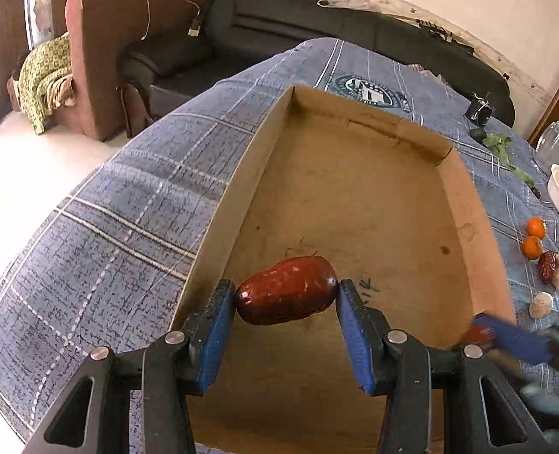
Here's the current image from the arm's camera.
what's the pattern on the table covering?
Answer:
It has a plaid-like pattern of pale crossing lines over a speckled blue background.
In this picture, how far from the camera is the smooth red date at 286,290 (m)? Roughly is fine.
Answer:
0.11 m.
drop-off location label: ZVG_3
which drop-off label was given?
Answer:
ZVG_3
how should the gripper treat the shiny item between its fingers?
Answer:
Hold it gently, don't squeeze hard.
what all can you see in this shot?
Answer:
A black gripper with a glossy dark red fruit, a brown open box, a blue patterned tablecloth, some small orange and red items, and a dark sofa behind.
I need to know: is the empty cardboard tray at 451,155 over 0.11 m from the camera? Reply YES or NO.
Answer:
YES.
